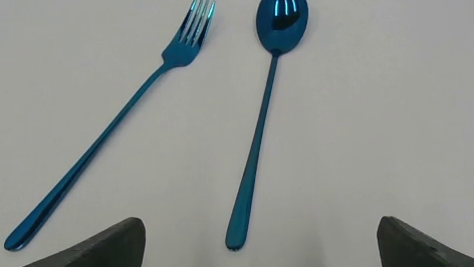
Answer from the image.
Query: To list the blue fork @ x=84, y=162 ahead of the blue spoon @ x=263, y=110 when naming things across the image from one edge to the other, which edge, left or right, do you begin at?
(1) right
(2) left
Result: 2
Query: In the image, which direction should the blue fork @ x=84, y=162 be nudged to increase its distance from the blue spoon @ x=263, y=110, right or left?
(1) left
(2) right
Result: 1
